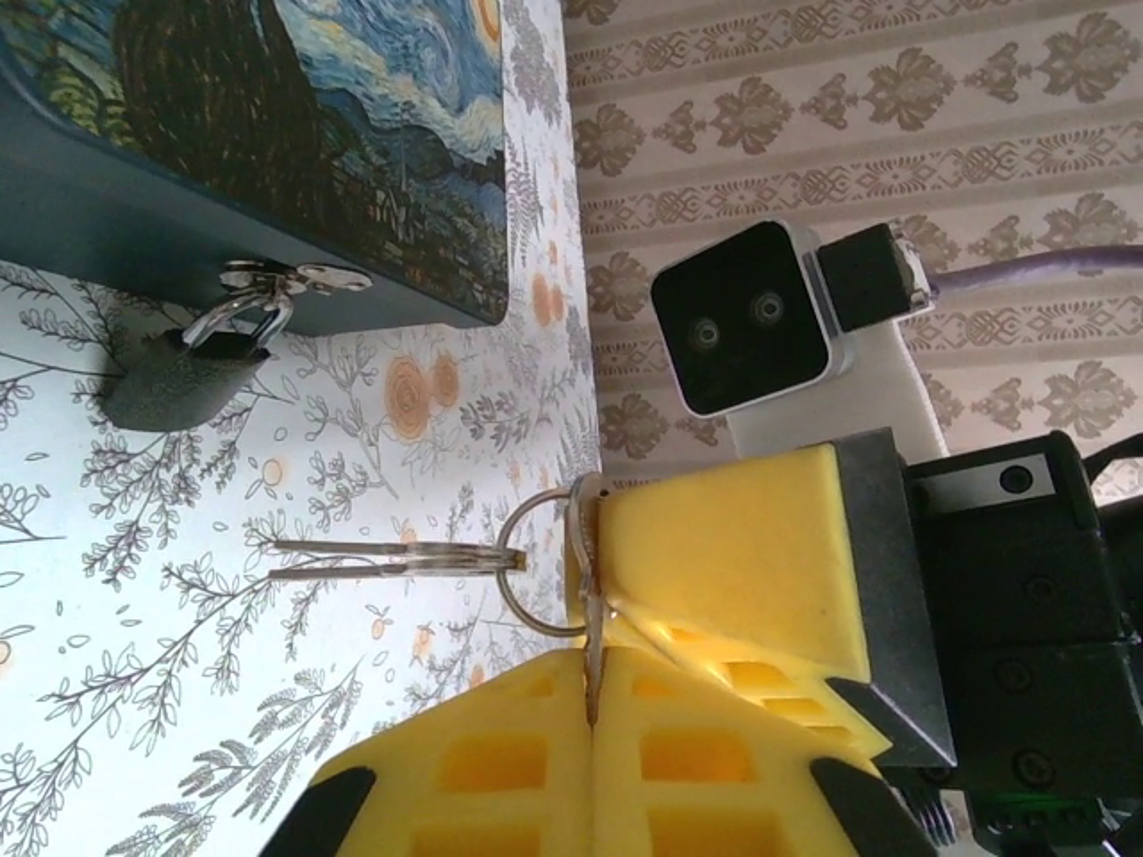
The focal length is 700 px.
Input: Please estimate the real-world length of the black padlock seen at [191, 370], taking its longest visible dimension.
Output: 1.9 in
Input: camera to the black padlock seen at [191, 370] distance pls
Output: 6.6 in
